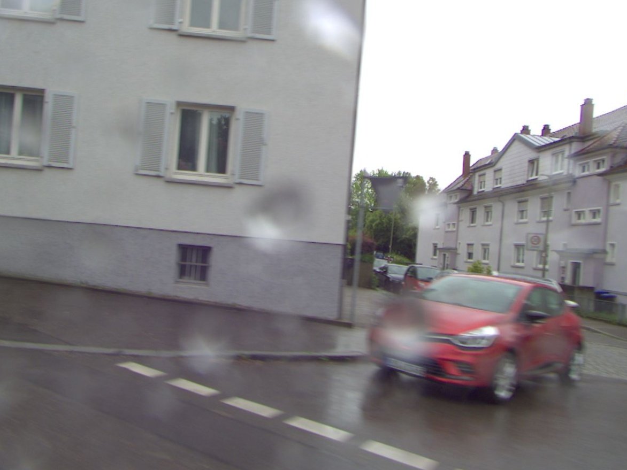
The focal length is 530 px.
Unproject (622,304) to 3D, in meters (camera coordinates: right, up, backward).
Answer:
(13.87, -3.02, -24.84)

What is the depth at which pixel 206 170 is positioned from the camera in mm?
10421

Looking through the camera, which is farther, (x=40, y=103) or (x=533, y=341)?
(x=40, y=103)

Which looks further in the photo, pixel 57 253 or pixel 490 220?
pixel 490 220

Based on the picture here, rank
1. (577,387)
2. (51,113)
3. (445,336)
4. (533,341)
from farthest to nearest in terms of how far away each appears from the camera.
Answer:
(51,113), (577,387), (533,341), (445,336)

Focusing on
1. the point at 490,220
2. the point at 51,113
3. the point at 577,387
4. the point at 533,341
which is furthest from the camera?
the point at 490,220

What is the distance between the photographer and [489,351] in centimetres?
601

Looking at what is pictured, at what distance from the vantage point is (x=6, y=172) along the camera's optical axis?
9.77 metres

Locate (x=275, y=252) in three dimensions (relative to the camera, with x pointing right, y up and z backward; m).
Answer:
(-0.76, -0.34, -10.35)

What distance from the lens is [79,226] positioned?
32.7 ft

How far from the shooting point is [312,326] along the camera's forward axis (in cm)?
989

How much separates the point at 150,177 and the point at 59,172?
1.76 m

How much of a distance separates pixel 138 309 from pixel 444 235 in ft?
139

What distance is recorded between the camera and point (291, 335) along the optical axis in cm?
1029

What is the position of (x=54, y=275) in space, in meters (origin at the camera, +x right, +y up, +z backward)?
(-5.01, -0.75, -9.87)

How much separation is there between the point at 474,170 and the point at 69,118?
1509 inches

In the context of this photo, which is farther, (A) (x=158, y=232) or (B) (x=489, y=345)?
(A) (x=158, y=232)

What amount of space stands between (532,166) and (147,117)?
30.9 meters

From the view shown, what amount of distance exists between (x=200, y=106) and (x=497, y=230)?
104 feet

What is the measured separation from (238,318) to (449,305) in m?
3.98

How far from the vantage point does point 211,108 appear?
34.1 ft

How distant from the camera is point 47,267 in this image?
393 inches

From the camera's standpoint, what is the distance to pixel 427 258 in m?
52.6
